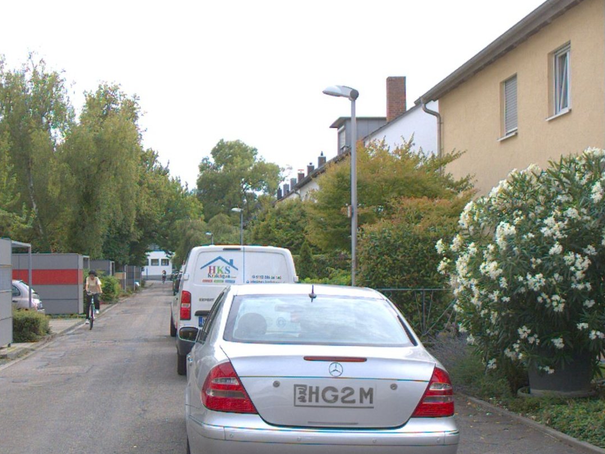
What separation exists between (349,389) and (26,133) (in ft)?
151

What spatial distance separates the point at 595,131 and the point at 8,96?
39556 mm

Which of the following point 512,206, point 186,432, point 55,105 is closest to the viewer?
point 186,432

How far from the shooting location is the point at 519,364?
1106 cm

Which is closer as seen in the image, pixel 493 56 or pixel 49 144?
pixel 493 56

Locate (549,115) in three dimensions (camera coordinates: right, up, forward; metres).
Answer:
(4.69, 2.01, 18.02)

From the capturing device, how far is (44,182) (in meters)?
48.6

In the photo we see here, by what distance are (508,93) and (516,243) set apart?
11.7m

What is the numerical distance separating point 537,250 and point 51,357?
35.7ft

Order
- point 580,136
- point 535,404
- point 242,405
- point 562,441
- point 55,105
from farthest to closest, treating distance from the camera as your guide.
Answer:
point 55,105 > point 580,136 > point 535,404 > point 562,441 > point 242,405

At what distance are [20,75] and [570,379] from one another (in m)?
42.9

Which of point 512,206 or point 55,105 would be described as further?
point 55,105

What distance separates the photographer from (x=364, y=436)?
5363 millimetres

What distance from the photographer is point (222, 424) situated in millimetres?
5361

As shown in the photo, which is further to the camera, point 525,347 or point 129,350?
point 129,350

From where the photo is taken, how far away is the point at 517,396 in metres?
9.69

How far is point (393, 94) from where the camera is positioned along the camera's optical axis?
3998cm

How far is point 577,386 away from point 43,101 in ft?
141

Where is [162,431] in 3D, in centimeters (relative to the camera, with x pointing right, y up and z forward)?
(-137, -191, 879)

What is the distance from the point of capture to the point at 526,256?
950 centimetres

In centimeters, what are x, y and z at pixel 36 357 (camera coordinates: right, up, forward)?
(-529, -246, 1763)

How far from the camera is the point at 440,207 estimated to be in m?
18.4

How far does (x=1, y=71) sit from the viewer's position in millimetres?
49502
